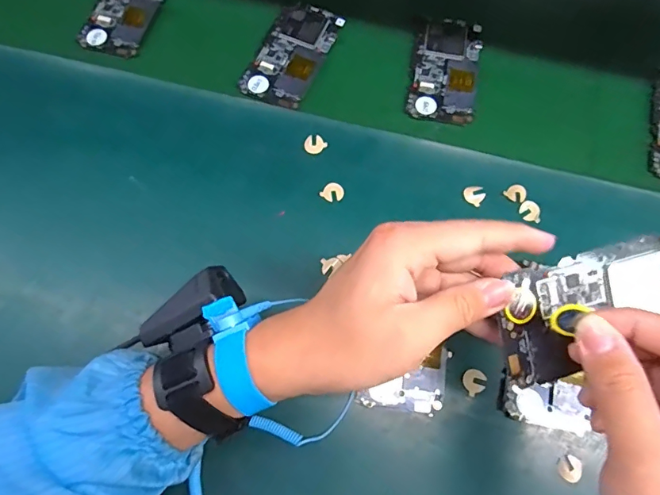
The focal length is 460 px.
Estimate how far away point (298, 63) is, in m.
0.46
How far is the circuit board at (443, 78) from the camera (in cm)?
45.6
